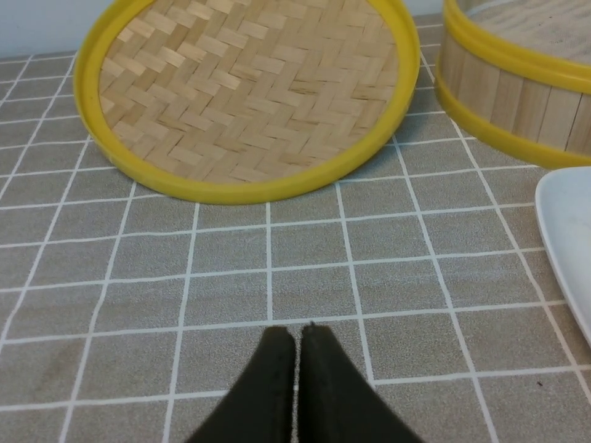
Looking through the camera, pixel x=289, y=114 is about 42.4 cm away.
Looking through the camera, pixel x=527, y=170 is about 37.6 cm away.
Looking through the camera, pixel x=554, y=394 is about 25.3 cm away.
Looking through the camera, pixel x=220, y=205 is about 36.8 cm away.
